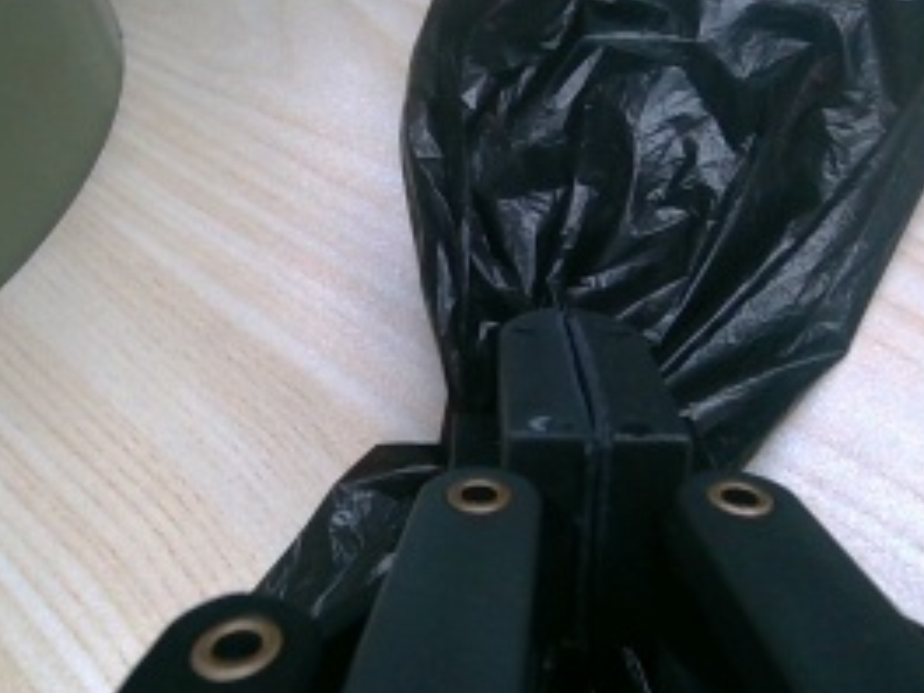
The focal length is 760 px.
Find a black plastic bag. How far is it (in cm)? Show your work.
Pixel: (691, 54)
Endpoints: (411, 89), (919, 191)
Size in the image = sqrt((919 - 411)^2 + (191 - 89)^2) = 518 px
Actual size: about 8.5 cm
Depth = focal length * actual size / size in the image = 760 * 8.5 / 518 = 12.5 cm
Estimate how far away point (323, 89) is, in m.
0.155
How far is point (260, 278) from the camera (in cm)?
13.2
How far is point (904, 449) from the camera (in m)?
0.110
